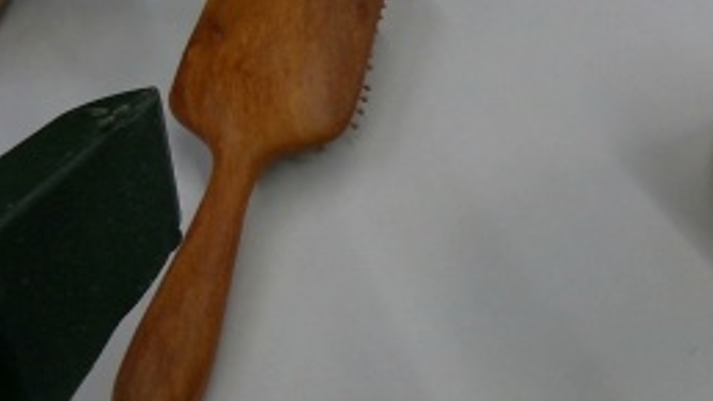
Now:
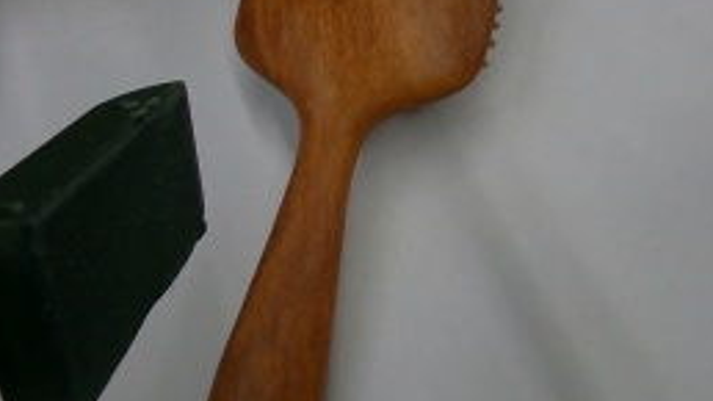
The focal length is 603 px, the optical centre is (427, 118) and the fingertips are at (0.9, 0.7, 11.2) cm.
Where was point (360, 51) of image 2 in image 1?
[260, 109]
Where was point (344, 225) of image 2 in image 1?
[240, 232]
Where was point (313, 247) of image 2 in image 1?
[215, 244]
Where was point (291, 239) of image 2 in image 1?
[199, 239]
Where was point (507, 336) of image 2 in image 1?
[361, 321]
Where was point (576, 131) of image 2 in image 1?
[422, 176]
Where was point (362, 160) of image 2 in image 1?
[258, 188]
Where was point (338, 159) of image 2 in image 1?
[239, 184]
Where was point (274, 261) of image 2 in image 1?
[185, 254]
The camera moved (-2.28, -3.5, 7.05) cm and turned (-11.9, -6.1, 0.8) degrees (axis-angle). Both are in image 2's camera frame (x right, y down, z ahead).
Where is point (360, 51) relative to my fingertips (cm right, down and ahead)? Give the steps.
Match in image 1: (260, 109)
Lens distortion: small
With the camera's turn undone = (260, 109) rotated by (11.9, 6.1, -0.8) degrees = (323, -15)
Shift in y = -15 - 51 = -66 px
Pixels from centre = -15 - 118 = -133 px
Depth = (focal length * move down - pixels from centre * move ahead) / shift = (603 * (-3.5) - (-133) * 7.05) / (-66) = (-2110.5 - (-937.65)) / (-66) = -1172.85 / (-66) = 17.8 cm
Right of the camera = (x - centre x) * depth / focal length = (360 - 427) * 17.8 / 603 = -2.0 cm
Down from the camera = (y - centre y) * depth / focal length = (51 - 118) * 17.8 / 603 = -2.0 cm
Offset = (right, down, depth) - fingertips = (-2.0, -2.0, 17.8) - (0.9, 0.7, 11.2) = (-2.9, -2.7, 6.6) cm
Is that point where the fingertips would close? no
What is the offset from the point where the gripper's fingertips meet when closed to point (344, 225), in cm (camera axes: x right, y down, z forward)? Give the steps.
Match in image 1: (240, 232)
Lens distortion: small
With the camera's turn undone = (240, 232) rotated by (11.9, 6.1, -0.8) degrees = (312, 106)
Shift in y = 106 - 225 = -119 px
Pixels from centre = 106 - 118 = -12 px
Depth = (focal length * move down - pixels from centre * move ahead) / shift = (603 * (-3.5) - (-12) * 7.05) / (-119) = (-2110.5 - (-84.6)) / (-119) = -2025.9 / (-119) = 17.0 cm
Right of the camera = (x - centre x) * depth / focal length = (344 - 427) * 17.0 / 603 = -2.3 cm
Down from the camera = (y - centre y) * depth / focal length = (225 - 118) * 17.0 / 603 = 3.0 cm
Offset = (right, down, depth) - fingertips = (-2.3, 3.0, 17.0) - (0.9, 0.7, 11.2) = (-3.2, 2.3, 5.8) cm
Is that point where the fingertips would close? no
